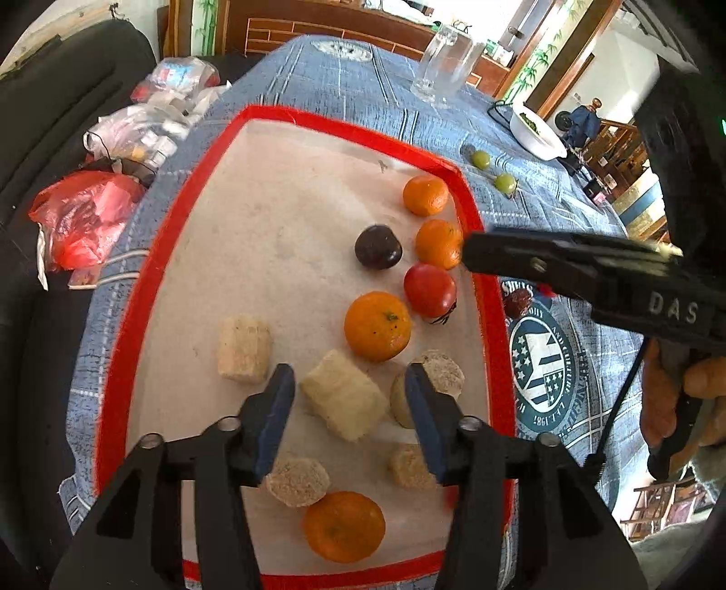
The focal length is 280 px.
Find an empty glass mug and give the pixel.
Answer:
(443, 64)

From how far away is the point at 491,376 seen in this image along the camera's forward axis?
0.158 meters

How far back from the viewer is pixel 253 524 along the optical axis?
0.095 metres

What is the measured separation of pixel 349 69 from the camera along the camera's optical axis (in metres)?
0.345

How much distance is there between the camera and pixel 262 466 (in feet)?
0.218

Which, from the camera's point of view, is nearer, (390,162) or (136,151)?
(390,162)

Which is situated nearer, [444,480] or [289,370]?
[444,480]

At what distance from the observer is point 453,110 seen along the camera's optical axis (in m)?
0.382

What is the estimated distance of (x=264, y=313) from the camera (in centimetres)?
14.4

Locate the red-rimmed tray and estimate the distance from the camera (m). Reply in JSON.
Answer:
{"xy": [150, 282], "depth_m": 0.110}

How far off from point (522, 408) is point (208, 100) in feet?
2.992

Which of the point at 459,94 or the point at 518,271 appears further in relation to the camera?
the point at 459,94

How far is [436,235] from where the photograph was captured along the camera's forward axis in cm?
17.7

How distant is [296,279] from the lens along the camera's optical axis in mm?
158

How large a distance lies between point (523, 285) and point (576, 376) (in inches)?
4.35

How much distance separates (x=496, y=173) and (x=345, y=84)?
0.245m

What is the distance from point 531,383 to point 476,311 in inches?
3.12

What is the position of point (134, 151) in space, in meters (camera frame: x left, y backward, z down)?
(0.500, -0.439, -0.342)

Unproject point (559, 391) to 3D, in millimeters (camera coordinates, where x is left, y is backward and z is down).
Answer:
(-188, -188, 84)

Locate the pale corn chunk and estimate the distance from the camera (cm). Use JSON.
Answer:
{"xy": [343, 394], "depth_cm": 11.5}
